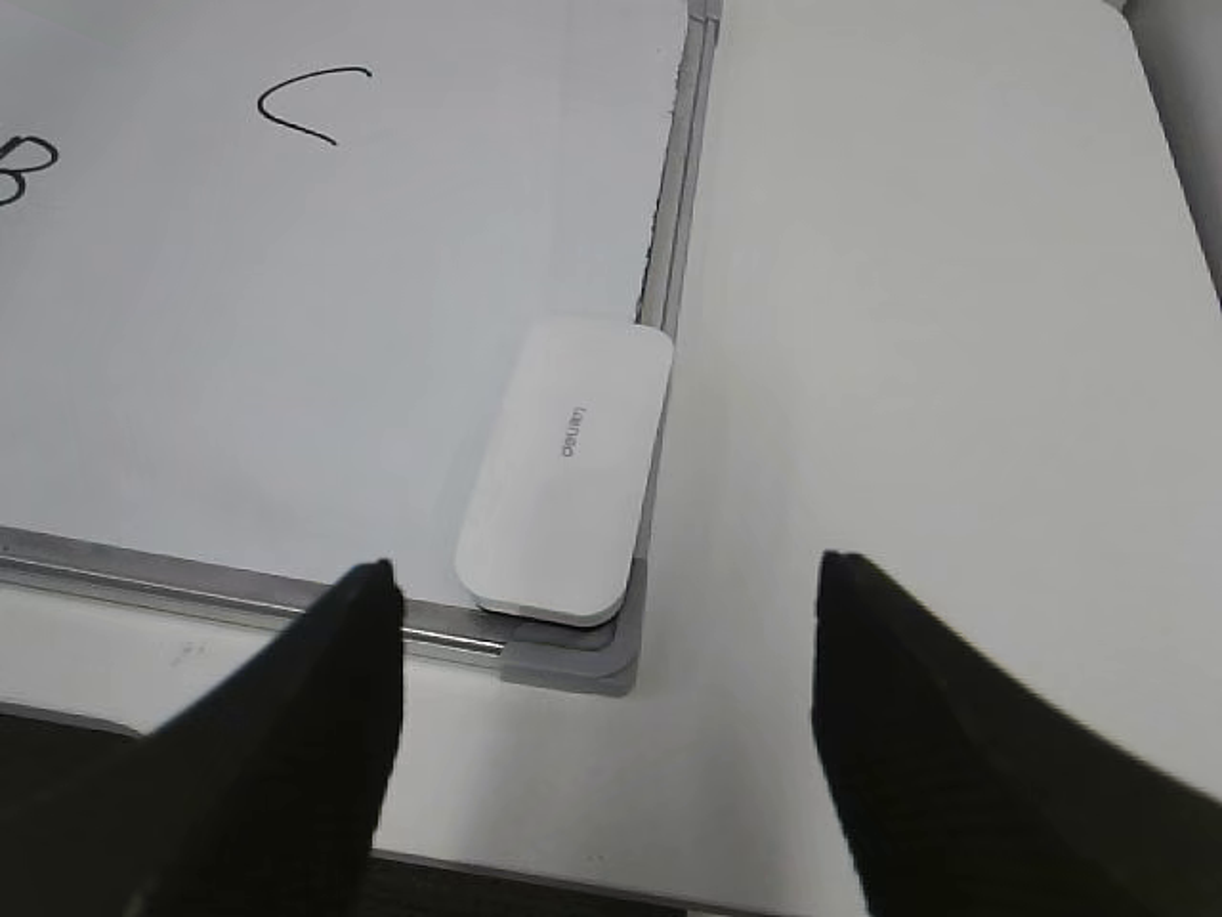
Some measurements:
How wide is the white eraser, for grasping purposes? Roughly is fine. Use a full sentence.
To grasp the white eraser, the gripper must open about 6 cm.

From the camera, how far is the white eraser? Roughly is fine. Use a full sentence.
The white eraser lies at roughly 34 cm from the camera.

